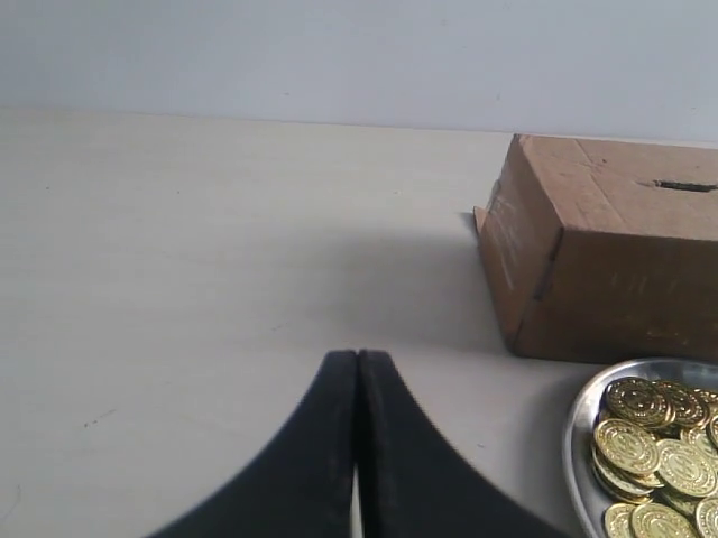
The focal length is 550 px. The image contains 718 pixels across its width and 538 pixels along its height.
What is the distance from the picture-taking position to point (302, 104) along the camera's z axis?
0.662 m

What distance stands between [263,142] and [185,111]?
0.116 m

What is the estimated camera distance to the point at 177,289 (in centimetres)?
40.4

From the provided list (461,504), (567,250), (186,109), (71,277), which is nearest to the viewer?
(461,504)

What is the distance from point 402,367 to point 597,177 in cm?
18.1

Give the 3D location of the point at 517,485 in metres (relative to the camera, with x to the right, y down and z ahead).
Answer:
(0.085, 0.129, 0.296)

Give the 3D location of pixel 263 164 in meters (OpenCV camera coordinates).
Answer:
(-0.098, -0.084, 0.576)

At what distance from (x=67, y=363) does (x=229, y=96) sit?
397mm

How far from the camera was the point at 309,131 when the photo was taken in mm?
654

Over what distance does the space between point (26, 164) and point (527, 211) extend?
0.469 meters

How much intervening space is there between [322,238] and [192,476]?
23.1 cm

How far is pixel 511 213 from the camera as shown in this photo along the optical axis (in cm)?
39.9

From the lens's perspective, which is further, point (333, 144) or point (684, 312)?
point (333, 144)

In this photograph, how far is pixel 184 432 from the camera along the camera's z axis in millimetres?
308

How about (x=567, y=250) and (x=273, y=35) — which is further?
(x=273, y=35)

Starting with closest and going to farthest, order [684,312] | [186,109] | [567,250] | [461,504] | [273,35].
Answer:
[461,504] → [567,250] → [684,312] → [273,35] → [186,109]

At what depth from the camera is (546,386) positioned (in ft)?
1.168

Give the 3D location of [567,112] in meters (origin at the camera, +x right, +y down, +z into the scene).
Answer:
(0.261, -0.164, 0.691)

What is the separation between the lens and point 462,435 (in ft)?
1.049

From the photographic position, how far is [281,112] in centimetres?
66.7

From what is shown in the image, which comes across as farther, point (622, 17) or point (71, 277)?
point (622, 17)

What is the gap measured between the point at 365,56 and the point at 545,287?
0.397m

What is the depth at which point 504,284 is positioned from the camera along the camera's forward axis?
0.393 metres
